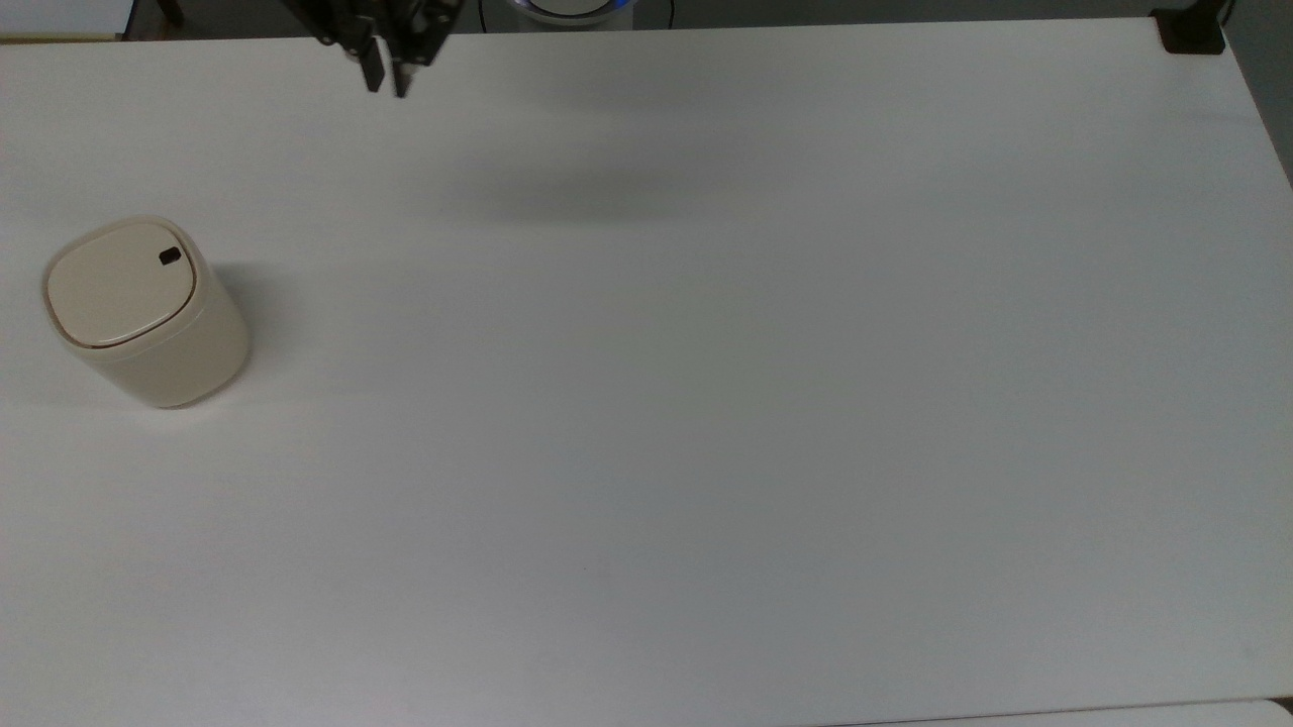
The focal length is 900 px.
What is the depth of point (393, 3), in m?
0.594
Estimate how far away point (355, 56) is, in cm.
65.3
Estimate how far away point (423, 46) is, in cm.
62.3
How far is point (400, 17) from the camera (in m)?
0.607
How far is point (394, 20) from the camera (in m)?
0.609
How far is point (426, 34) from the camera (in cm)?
61.2
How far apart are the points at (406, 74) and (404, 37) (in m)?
0.028
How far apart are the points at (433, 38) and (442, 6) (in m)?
0.026
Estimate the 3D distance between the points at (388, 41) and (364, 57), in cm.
4.1
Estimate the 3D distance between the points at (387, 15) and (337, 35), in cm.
6.1
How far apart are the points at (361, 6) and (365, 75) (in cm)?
6.8
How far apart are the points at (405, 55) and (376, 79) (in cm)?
5.2
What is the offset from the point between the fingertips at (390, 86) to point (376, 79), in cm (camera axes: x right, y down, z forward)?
-0.9, -0.4, -0.5
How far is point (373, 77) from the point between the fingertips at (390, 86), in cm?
1.5
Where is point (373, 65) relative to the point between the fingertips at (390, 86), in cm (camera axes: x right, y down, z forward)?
-0.8, -1.1, -1.6
